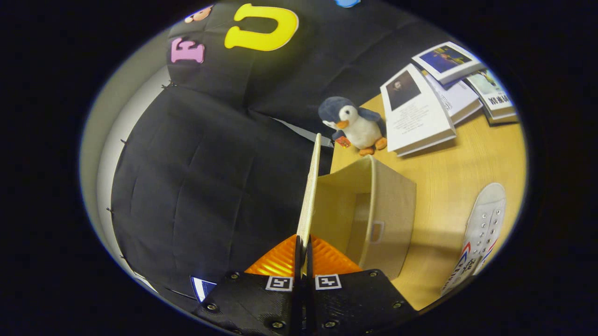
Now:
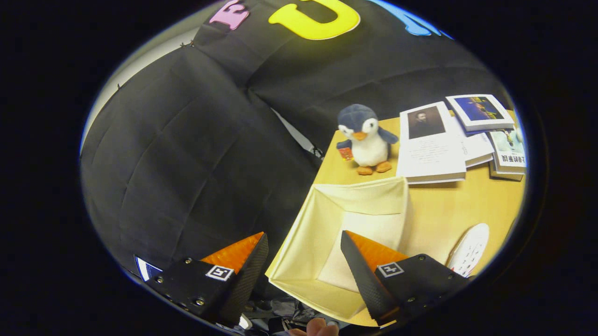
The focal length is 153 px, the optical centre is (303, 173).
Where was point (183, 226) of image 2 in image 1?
[231, 241]
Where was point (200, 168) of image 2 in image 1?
[232, 188]
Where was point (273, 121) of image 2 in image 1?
[282, 129]
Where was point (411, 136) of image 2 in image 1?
[393, 107]
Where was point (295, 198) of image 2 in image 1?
hidden
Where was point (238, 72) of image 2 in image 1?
[231, 97]
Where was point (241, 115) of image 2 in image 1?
[251, 133]
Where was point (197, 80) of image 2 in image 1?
[199, 115]
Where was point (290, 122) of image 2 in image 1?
[299, 125]
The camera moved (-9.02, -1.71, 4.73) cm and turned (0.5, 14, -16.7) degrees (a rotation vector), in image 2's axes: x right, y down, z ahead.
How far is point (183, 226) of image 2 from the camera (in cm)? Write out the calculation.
Same point in image 1: (231, 241)
Lens distortion: too large to triangulate
Estimated depth ≈ 57.4 cm
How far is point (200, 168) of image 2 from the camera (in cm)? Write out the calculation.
Same point in image 1: (232, 188)
Lens distortion: too large to triangulate
Estimated depth ≈ 66.9 cm
